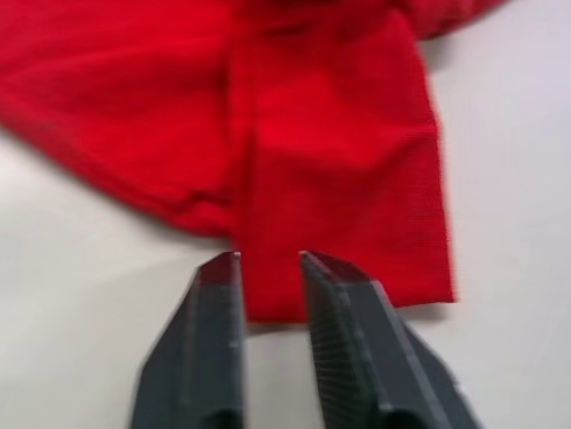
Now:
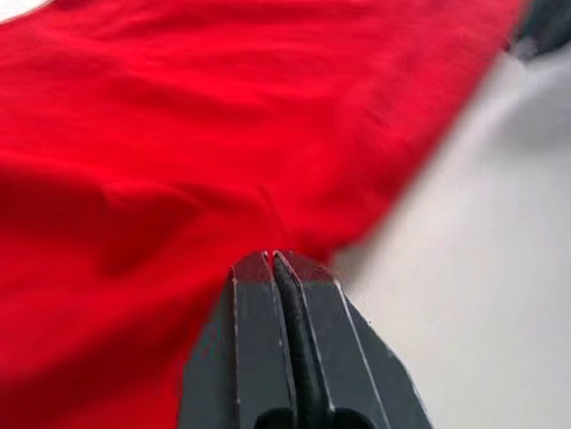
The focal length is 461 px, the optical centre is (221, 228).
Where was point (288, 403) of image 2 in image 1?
on the gripper
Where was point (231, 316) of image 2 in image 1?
on the gripper
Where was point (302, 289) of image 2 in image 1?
on the gripper
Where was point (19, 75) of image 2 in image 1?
out of view
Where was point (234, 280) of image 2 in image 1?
on the gripper
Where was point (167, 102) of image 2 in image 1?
out of view
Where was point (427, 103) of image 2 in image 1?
out of view
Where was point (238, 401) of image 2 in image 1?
on the gripper
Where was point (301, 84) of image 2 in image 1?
out of view
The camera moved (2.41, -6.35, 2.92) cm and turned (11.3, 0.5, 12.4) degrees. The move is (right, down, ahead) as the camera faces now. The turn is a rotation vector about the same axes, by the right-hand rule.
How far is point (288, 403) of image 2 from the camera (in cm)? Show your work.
Same point in image 1: it moves with the camera, so can't triangulate
Depth ≈ 5.6 cm
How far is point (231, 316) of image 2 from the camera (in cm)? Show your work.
Same point in image 1: it moves with the camera, so can't triangulate
Depth ≈ 6.8 cm
